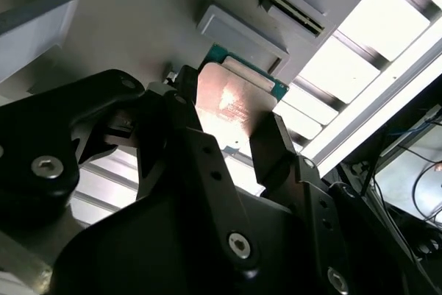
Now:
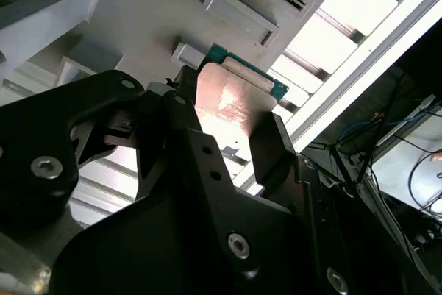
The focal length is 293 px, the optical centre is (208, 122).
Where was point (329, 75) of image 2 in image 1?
[346, 105]
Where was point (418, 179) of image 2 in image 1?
[422, 190]
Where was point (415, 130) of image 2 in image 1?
[419, 140]
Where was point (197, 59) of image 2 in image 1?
hidden
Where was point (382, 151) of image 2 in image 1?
[386, 160]
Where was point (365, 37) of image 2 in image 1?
[390, 62]
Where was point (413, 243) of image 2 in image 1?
[416, 253]
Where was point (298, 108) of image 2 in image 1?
[308, 141]
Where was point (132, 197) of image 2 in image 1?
hidden
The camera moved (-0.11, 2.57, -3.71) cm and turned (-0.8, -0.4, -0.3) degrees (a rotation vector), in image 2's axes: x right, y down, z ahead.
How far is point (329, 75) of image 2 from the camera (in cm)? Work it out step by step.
Same point in image 1: (346, 105)
Lens distortion: small
Without the rotation = (346, 105) rotated by (0.8, 0.4, 0.3) degrees = (349, 102)
Disparity in y = 102 - 75 = 27 px
Pixels from centre = 102 - 122 = -20 px
Depth = (focal length * move down - pixels from centre * move ahead) / disparity = (293 * 2.57 - (-20) * (-3.71)) / 27 = (753.01 - 74.2) / 27 = 678.81 / 27 = 25.1 cm
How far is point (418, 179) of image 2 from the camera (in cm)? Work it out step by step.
Same point in image 1: (422, 190)
Lens distortion: small
Without the rotation = (422, 190) rotated by (0.8, 0.4, 0.3) degrees = (424, 187)
Disparity in y = 187 - 179 = 8 px, too small to triangulate
Depth by eye ≈ 128.2 cm
